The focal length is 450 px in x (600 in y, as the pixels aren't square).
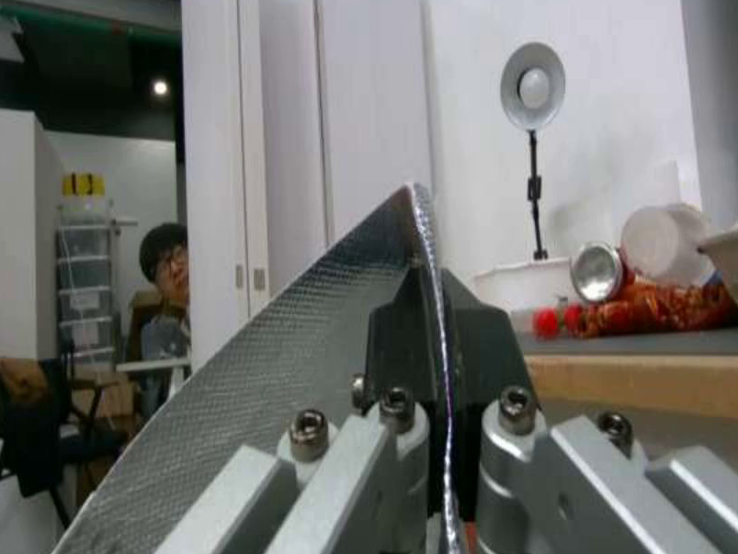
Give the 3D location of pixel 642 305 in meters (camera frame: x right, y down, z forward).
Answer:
(0.288, 0.023, 0.451)

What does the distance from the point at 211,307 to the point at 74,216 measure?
3.185 metres

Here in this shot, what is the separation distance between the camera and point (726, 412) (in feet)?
0.739

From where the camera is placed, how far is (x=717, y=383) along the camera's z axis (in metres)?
0.229

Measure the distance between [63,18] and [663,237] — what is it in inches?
193.27

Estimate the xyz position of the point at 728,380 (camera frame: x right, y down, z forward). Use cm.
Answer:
(19.1, 4.1, 22.4)

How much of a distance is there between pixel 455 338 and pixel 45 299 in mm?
4020

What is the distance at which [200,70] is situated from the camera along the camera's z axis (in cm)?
140.6

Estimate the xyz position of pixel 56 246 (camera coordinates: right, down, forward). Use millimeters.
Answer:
(-2475, -179, 3666)

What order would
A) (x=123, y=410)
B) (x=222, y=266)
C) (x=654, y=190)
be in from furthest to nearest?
(x=123, y=410) → (x=222, y=266) → (x=654, y=190)

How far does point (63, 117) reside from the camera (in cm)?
526.1

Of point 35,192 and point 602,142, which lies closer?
point 602,142

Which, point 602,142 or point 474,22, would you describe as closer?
point 602,142

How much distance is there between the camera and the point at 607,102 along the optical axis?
1012 millimetres

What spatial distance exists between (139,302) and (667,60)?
15.227ft

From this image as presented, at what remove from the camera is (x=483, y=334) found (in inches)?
4.48

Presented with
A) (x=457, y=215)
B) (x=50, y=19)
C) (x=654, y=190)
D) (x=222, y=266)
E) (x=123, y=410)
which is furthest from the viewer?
(x=50, y=19)

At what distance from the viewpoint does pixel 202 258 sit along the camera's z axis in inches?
54.20

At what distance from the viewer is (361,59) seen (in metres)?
1.563

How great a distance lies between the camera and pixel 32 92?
18.059 feet

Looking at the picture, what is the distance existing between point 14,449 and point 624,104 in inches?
105.48

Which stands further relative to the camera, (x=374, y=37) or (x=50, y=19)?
(x=50, y=19)

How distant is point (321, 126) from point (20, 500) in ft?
7.121
